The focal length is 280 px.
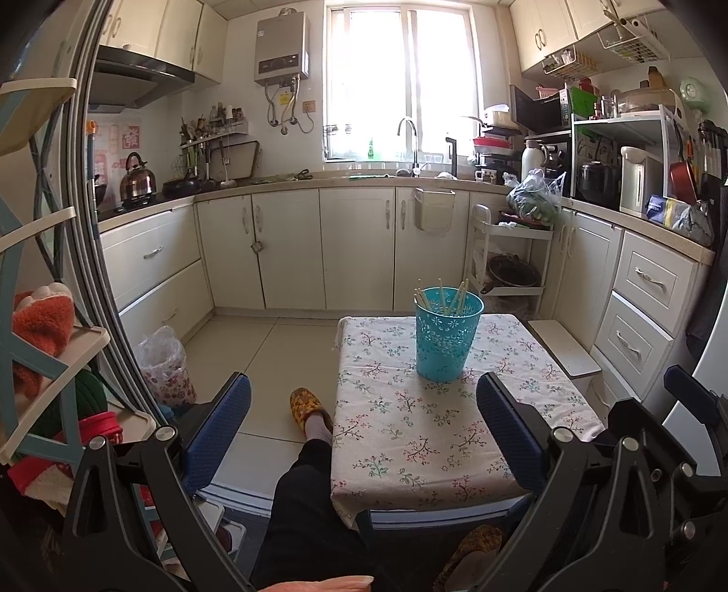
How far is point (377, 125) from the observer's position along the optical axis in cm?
164.8

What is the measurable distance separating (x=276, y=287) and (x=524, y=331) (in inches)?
50.06

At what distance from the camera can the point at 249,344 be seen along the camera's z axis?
1.383 meters

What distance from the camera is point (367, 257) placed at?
56.08 inches

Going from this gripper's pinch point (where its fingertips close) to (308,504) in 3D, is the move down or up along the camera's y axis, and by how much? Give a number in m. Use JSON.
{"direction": "down", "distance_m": 0.266}

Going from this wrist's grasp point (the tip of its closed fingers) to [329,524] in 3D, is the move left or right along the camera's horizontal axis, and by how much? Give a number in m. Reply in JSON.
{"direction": "left", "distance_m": 0.044}

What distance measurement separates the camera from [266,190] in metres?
1.301

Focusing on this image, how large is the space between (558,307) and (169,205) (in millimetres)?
1923

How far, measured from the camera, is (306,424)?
863 mm

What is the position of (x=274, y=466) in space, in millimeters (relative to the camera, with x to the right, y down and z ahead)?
(-284, 554, 753)

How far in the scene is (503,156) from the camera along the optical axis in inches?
53.13

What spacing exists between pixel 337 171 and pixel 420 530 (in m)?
1.907

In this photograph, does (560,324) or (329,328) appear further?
(329,328)

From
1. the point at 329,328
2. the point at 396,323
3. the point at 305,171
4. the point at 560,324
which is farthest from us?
the point at 305,171

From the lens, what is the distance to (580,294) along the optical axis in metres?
0.873

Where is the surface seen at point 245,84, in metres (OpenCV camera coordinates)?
(-0.836, -1.504, 1.452)

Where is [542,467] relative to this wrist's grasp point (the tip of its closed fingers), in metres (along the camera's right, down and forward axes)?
(0.054, 0.017, -0.072)

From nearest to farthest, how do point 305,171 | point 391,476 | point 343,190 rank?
point 391,476 < point 343,190 < point 305,171

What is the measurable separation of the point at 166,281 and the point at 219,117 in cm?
122.3

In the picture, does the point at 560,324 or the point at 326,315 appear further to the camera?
the point at 326,315

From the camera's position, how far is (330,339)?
1.427 m

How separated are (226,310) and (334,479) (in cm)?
153.0

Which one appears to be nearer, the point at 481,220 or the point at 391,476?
the point at 391,476

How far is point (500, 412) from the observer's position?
0.294 feet

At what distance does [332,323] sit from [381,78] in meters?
1.681

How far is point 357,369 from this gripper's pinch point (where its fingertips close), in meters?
0.459

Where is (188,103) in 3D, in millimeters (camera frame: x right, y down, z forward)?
(-1303, -1438, 1422)
